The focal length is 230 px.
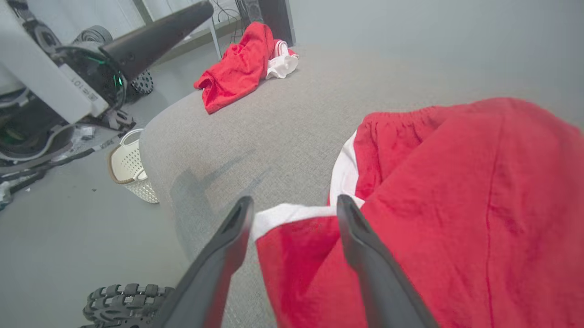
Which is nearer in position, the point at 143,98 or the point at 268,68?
the point at 268,68

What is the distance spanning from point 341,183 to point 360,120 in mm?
111

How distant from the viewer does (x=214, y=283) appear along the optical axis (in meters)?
0.067

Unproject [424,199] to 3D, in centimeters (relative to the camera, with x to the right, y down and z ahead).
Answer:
(9.0, 1.1, 15.2)

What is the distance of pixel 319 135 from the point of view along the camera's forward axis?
10.90 inches

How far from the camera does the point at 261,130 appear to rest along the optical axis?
31.5 cm

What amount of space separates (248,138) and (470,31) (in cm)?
59.4

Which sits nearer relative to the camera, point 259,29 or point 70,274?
point 259,29

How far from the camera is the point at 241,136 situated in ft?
1.057

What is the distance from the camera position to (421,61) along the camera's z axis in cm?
37.0

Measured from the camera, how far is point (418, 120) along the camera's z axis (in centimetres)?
20.2

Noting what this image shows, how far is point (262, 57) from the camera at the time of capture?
405 mm

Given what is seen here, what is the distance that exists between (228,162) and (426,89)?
281 mm

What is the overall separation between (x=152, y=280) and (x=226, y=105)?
1.768 ft

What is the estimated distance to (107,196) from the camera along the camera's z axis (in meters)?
0.907

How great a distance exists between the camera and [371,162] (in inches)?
8.15

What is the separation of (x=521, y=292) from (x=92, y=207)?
1.203 m

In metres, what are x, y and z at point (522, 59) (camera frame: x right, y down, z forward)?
(0.502, -0.270, 0.464)

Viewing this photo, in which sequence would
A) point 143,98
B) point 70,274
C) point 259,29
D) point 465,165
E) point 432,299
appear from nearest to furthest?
point 432,299, point 465,165, point 259,29, point 70,274, point 143,98

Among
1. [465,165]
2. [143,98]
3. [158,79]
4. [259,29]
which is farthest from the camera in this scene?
[158,79]

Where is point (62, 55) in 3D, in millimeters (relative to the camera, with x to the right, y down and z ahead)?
(-127, -71, 118)

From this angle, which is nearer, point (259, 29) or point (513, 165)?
point (513, 165)

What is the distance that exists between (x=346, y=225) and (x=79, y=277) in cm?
94.0
